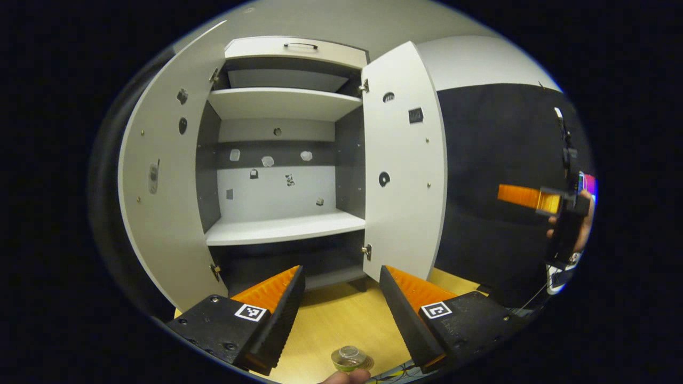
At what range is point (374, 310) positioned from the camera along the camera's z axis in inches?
16.93

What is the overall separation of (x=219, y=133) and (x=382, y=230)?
687mm

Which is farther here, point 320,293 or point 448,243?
point 448,243

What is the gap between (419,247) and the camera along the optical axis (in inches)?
12.17

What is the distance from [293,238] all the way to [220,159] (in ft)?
1.470

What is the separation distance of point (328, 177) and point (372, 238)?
14.41 inches

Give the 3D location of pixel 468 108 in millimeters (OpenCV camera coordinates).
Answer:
(876, -672, 764)

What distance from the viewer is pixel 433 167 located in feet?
0.926

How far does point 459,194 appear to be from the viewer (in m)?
0.819

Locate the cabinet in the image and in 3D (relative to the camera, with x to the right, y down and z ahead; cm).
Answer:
[283, 160], at (-22.4, -15.3, 62.8)

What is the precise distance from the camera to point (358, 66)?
425 mm

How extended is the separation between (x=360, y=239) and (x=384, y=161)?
0.959 feet

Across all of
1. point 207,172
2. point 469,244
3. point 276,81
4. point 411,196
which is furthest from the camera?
point 469,244

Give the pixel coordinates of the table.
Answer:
[342, 325]

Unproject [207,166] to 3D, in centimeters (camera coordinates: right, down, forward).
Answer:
(-40.7, -9.8, 39.9)

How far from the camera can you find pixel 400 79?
31.1cm

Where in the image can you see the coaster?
(366,364)

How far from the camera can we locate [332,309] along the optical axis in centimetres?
45.4

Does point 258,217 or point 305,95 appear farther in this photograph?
point 258,217

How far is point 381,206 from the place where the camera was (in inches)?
16.73
